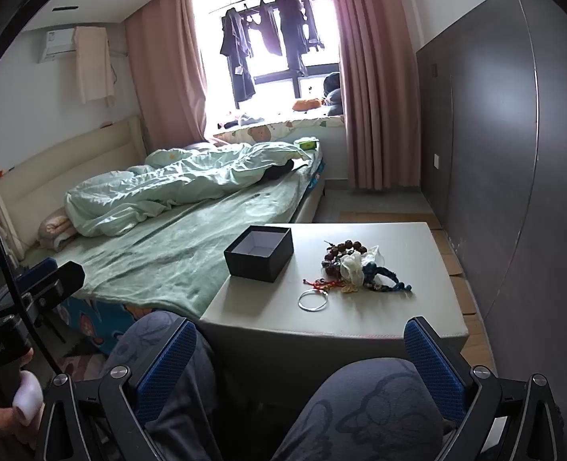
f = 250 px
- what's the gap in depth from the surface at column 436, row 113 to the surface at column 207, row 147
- 72.0 centimeters
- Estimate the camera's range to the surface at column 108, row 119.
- 188.8 centimeters
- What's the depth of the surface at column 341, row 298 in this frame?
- 39.0 centimeters
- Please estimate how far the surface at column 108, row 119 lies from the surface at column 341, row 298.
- 277.1 centimeters
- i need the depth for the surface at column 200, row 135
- 201.0 centimeters
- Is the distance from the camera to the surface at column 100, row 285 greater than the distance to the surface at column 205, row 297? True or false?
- True
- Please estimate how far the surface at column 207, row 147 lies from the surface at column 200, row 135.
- 21.0 centimeters
